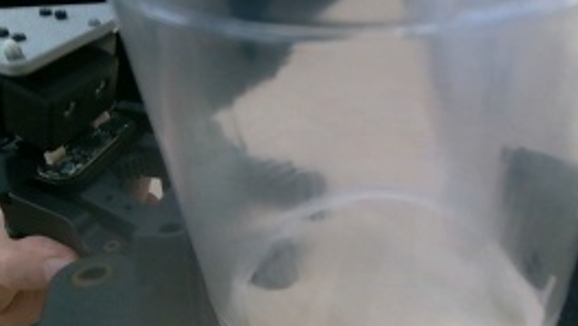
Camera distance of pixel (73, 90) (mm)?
I'd say 185 millimeters.
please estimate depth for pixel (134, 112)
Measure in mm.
About 231 millimeters.
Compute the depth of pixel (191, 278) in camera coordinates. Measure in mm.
80 millimeters.
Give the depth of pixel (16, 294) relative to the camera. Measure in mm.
237 millimeters.
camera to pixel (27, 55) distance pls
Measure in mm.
Roughly 168 millimeters.
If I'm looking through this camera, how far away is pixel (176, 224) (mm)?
Pixel (176, 224) sits about 81 millimeters away.
